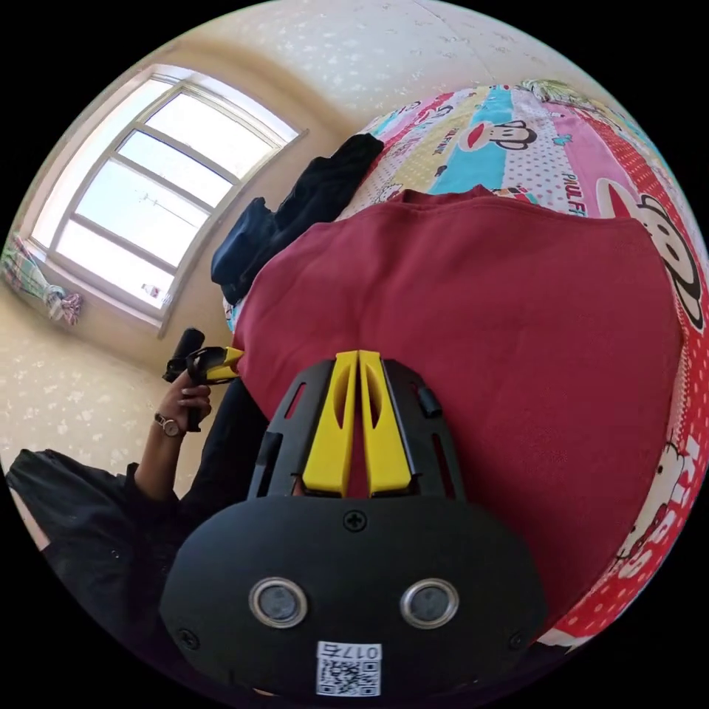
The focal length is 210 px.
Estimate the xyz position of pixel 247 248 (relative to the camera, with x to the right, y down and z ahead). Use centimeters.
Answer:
(-30.4, -31.9, 48.7)

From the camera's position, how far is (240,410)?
0.368 metres

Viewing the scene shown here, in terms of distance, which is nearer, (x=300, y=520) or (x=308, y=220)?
(x=300, y=520)

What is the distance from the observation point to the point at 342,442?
0.233 ft

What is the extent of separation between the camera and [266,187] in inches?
40.04

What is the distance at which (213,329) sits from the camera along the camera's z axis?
120.2 centimetres

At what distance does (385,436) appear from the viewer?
73 mm

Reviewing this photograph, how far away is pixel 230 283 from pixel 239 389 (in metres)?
0.365

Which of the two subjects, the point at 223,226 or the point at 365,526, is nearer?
the point at 365,526

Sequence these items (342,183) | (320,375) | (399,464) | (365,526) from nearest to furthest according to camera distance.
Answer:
(365,526) → (399,464) → (320,375) → (342,183)

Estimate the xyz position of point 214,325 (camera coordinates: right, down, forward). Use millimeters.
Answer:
(-953, -247, 1199)

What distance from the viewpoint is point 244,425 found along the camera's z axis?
35.8cm

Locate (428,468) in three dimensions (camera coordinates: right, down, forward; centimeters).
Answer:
(2.4, 3.5, 6.1)

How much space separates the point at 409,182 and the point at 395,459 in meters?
0.419

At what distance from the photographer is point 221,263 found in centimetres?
49.5

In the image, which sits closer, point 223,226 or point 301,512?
point 301,512

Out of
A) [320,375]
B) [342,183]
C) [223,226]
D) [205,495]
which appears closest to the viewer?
[320,375]

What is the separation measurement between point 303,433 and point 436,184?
1.227 ft

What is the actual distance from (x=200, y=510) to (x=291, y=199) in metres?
0.669

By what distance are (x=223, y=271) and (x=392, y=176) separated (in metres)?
0.519

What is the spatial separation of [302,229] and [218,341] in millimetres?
1179

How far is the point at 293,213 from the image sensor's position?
1.311 feet

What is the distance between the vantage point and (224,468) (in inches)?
12.42
